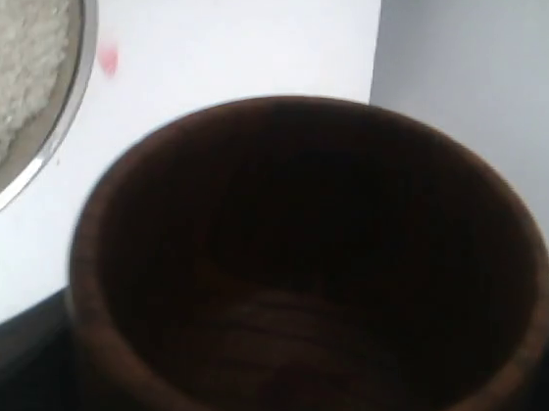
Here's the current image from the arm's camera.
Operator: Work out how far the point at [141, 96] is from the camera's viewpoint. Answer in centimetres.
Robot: Approximately 30.2 cm.
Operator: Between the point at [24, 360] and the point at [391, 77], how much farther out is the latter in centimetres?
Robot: Approximately 44.1 cm.
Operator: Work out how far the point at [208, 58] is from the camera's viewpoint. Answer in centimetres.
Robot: Approximately 33.0 cm.
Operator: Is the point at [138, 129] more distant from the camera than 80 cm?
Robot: No.
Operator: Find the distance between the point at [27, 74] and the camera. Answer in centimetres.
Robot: Approximately 22.0 cm.
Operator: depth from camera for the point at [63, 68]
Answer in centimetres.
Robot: Approximately 22.6 cm.
